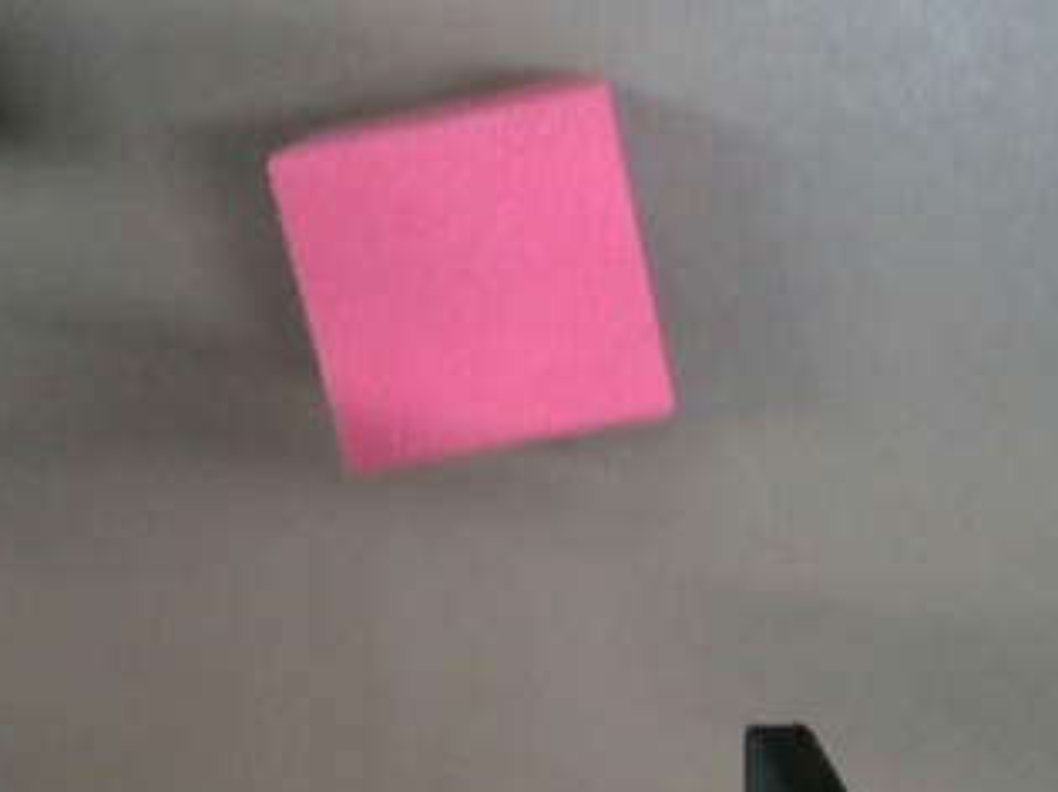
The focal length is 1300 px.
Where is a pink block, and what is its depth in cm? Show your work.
Position in the image: (461, 236)
Endpoints: (434, 110), (505, 445)
Apparent size = √((505 − 434)² + (445 − 110)²) = 342 px
Physical size ≈ 6.0 cm
Depth = focal length × physical size ÷ apparent size = 1300 × 6.0 ÷ 342 = 22.8 cm
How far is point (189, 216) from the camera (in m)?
0.286
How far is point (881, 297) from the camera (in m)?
0.280
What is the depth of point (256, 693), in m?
0.307
